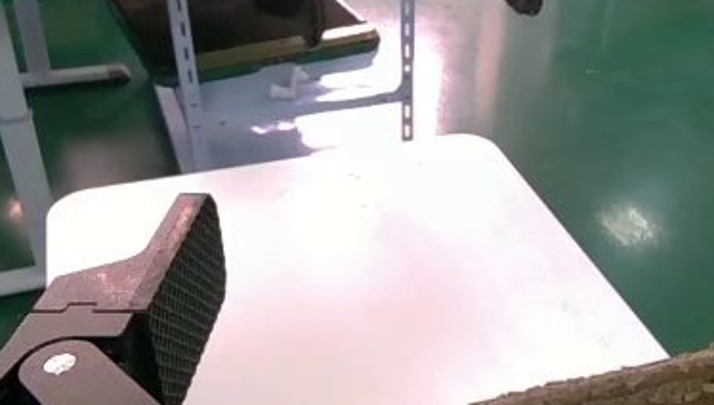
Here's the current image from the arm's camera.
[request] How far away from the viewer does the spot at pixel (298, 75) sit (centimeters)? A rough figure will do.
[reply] Approx. 185 centimeters.
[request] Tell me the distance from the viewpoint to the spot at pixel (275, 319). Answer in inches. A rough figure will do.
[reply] Approx. 33 inches.
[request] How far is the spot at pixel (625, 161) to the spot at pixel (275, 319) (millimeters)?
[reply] Approx. 1490 millimeters.
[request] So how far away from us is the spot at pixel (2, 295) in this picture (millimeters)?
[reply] Approx. 1705 millimeters.
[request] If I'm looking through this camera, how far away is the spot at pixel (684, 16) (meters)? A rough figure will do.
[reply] Approx. 2.80 meters.
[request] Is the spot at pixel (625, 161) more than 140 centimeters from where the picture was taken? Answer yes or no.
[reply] Yes.
